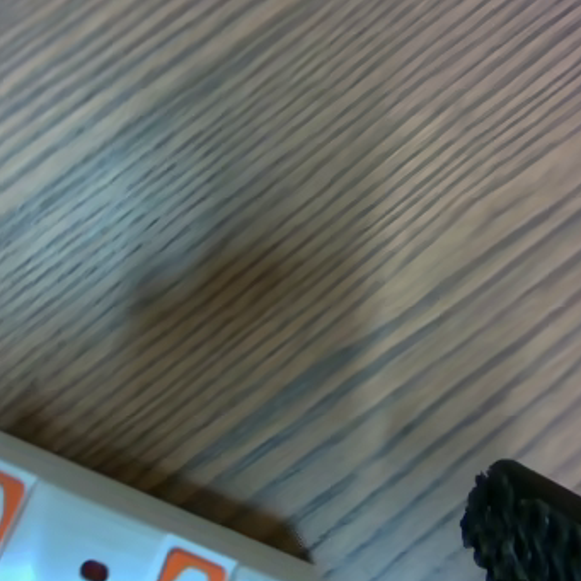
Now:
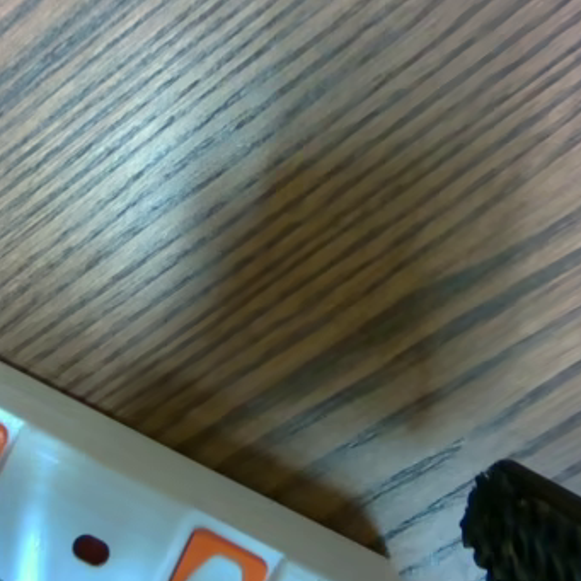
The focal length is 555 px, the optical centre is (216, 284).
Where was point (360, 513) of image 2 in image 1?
[290, 531]
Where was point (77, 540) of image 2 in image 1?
[83, 565]
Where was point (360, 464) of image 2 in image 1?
[288, 493]
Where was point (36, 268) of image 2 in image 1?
[35, 358]
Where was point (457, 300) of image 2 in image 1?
[346, 366]
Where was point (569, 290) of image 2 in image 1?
[419, 355]
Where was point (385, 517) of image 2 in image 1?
[309, 532]
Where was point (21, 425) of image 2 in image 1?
[34, 480]
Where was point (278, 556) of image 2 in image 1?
[233, 564]
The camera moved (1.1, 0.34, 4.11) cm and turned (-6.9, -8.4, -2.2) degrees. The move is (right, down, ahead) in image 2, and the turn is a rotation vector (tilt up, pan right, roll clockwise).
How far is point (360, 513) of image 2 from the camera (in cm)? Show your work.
In image 1: (290, 531)
Lens distortion: small
With the camera's turn undone = (290, 531) rotated by (6.9, 8.4, 2.2) degrees = (362, 464)
Parallax in y = 464 - 513 = -49 px
Pixels from centre = 464 - 284 = 180 px
Depth = (focal length * move down - pixels from centre * move ahead) / parallax = (555 * 0.34 - 180 * 4.11) / (-49) = (188.7 - 739.8) / (-49) = -551.1 / (-49) = 11.2 cm
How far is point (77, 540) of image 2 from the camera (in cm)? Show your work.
In image 1: (83, 565)
Lens distortion: small
With the camera's turn undone = (83, 565) rotated by (6.9, 8.4, 2.2) degrees = (163, 477)
Parallax in x = 163 - 77 = 86 px
Pixels from centre = 163 - 216 = -53 px
Depth = (focal length * move right - pixels from centre * move ahead) / parallax = (555 * 1.1 - (-53) * 4.11) / 86 = (610.5 - (-217.83)) / 86 = 828.33 / 86 = 9.6 cm
